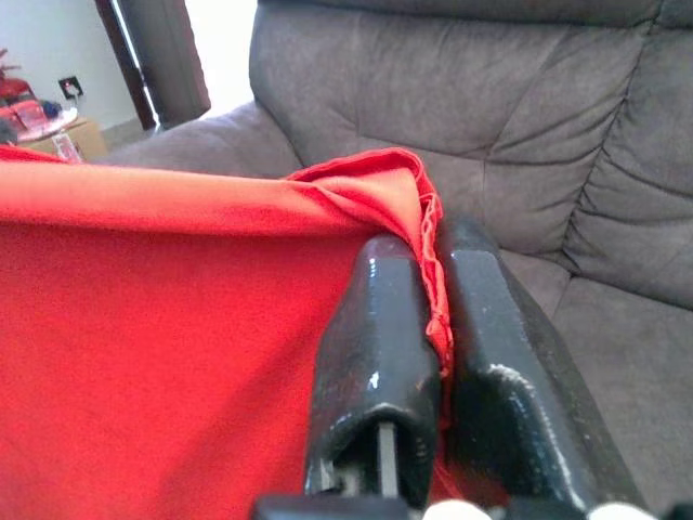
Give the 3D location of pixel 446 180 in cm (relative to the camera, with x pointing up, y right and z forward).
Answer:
(11.8, 15.8, 70.0)

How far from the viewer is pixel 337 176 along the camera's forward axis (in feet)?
0.291

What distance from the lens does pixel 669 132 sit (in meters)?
0.540

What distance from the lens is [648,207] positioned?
22.52 inches

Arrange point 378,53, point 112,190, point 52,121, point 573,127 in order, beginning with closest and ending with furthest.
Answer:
point 112,190 < point 573,127 < point 378,53 < point 52,121

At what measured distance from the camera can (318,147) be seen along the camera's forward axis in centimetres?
82.3

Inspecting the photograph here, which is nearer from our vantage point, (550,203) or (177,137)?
(550,203)

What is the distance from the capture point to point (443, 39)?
66.1 centimetres

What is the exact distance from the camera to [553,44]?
1.950 ft

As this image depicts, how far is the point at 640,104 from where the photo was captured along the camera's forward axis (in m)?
0.557

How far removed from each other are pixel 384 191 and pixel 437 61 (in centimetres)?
66.3

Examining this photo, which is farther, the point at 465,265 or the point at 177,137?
the point at 177,137

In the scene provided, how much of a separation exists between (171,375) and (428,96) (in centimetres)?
64.9

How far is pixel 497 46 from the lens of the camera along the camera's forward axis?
626 mm

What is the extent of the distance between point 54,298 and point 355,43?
71.9 cm

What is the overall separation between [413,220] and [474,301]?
0.077 feet

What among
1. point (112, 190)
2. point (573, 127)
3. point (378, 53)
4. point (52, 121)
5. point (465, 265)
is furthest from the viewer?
point (52, 121)

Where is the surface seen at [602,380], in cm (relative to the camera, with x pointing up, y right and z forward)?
(-14.0, 28.4, 48.8)

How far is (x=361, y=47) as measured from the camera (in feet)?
2.408

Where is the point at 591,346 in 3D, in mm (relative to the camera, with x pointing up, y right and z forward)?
(-111, 297, 532)

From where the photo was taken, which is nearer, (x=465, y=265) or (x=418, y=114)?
(x=465, y=265)

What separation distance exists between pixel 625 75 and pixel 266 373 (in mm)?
641

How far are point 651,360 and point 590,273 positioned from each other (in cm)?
16.2
